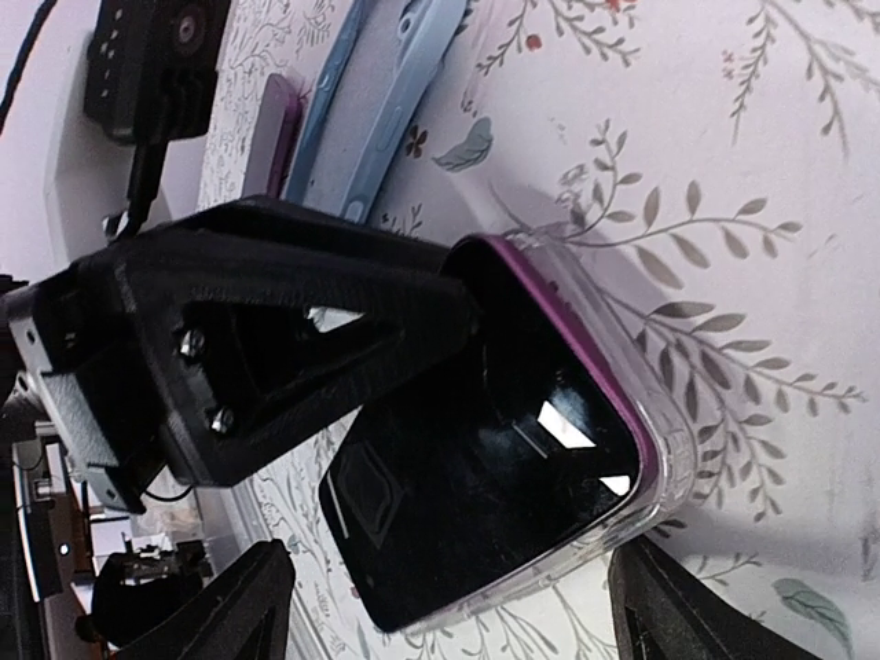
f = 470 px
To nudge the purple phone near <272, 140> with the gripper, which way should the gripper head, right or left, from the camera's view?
Left.
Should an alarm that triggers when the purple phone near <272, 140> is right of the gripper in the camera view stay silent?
Yes.
